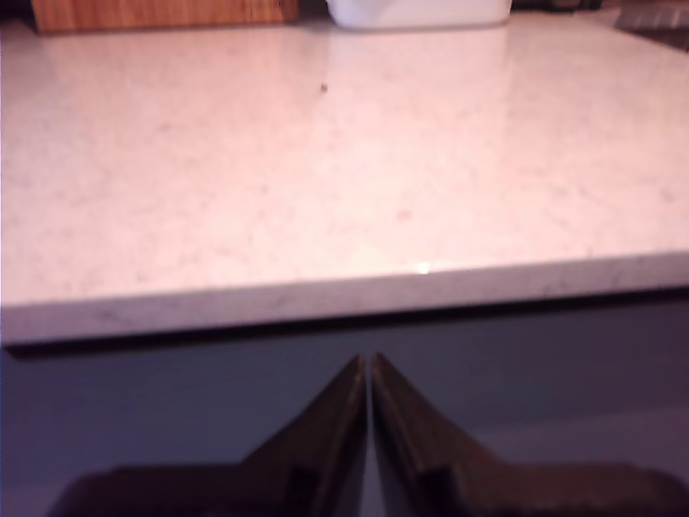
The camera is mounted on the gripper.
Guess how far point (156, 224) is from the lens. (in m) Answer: approx. 0.25 m
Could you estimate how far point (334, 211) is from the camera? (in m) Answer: approx. 0.26 m
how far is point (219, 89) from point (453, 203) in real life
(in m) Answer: approx. 0.26 m
